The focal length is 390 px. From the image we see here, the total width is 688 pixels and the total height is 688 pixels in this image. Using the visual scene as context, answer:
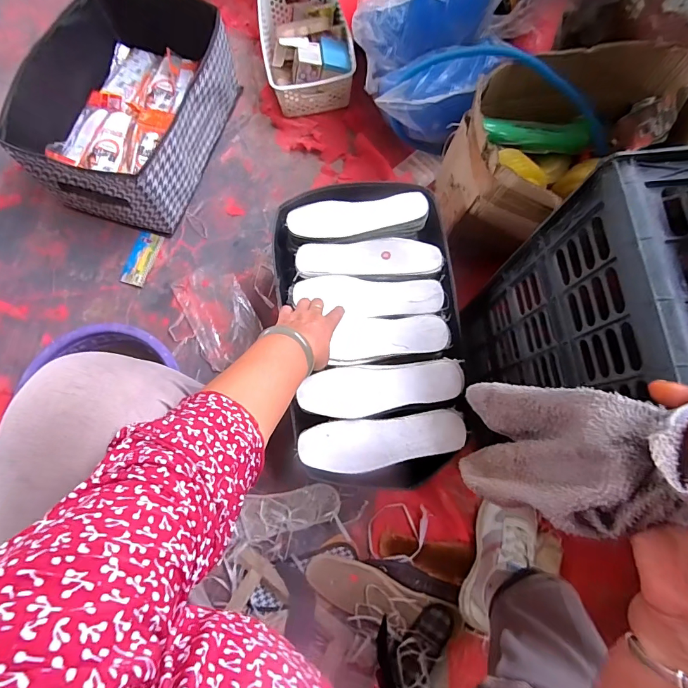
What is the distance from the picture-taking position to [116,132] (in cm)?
81.9

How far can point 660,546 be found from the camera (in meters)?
0.23

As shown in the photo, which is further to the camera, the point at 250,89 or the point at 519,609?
the point at 250,89

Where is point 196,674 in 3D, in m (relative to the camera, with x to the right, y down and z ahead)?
(-0.073, 0.162, 0.188)

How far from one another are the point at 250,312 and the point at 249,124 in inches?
18.53

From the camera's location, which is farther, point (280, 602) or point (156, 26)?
point (156, 26)

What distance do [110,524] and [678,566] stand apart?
0.30m

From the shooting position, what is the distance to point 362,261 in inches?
25.61

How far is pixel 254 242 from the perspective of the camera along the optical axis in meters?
0.83

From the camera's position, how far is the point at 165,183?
725 mm

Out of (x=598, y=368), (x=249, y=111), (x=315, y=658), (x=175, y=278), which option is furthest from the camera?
(x=249, y=111)

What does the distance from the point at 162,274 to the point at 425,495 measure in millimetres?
687

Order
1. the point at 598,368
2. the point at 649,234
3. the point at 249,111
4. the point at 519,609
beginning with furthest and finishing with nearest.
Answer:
the point at 249,111 > the point at 519,609 > the point at 598,368 > the point at 649,234

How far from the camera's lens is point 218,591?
0.67 metres

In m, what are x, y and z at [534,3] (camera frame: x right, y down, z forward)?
(0.343, -0.618, 0.729)

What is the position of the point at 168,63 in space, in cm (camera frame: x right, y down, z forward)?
(-40.5, -64.1, 87.7)

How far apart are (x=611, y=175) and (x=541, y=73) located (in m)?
0.41

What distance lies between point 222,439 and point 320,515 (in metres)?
0.46

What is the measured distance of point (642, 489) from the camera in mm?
233

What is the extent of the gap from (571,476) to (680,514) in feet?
0.17

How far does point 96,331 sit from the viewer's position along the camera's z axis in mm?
671

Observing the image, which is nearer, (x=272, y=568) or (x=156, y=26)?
(x=272, y=568)

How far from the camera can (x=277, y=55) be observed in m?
0.90
